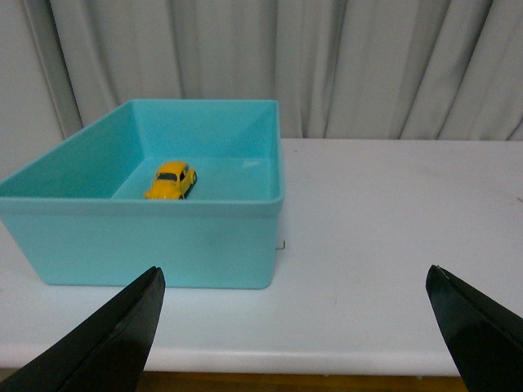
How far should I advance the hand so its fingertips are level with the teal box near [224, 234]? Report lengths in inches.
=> About 6.0 inches.
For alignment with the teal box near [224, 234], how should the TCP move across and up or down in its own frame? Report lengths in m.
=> Left 0.040 meters, down 0.097 meters.
